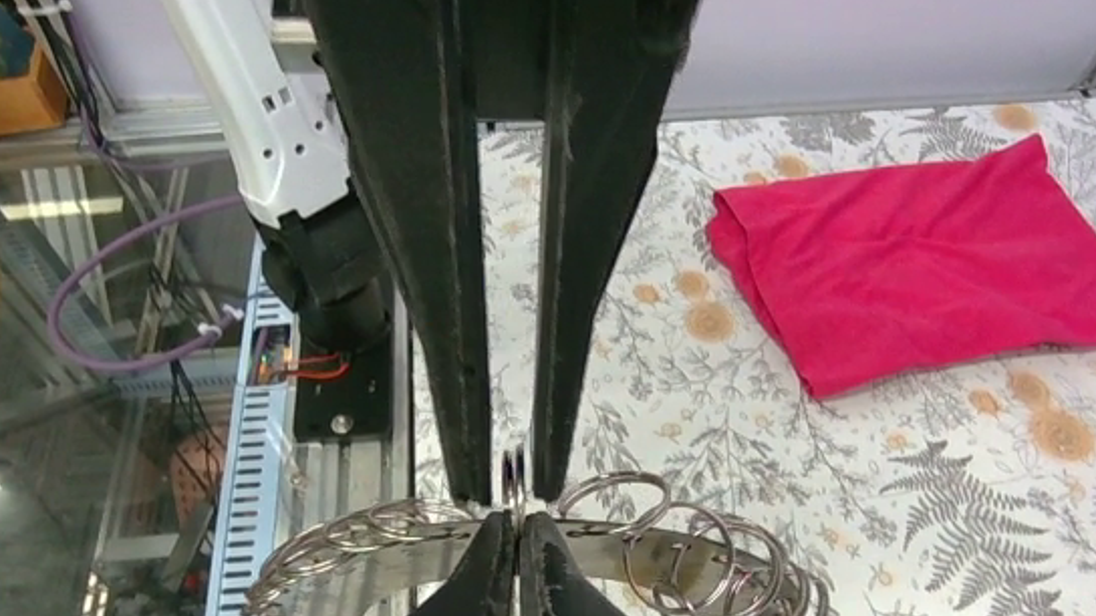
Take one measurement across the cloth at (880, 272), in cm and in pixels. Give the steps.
Actual size: about 29.9 cm
Endpoints: (746, 298), (1095, 233)
Size in the image = sqrt((1095 - 746)^2 + (298 - 233)^2) = 355 px
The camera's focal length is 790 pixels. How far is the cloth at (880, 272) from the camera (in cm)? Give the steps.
Distance = focal length * actual size / size in the image = 790 * 29.9 / 355 = 66.5 cm
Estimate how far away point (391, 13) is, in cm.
9.6
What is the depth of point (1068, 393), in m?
0.582
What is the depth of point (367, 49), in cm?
9.8
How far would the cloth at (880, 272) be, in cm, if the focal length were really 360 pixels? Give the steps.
Distance = focal length * actual size / size in the image = 360 * 29.9 / 355 = 30.3 cm
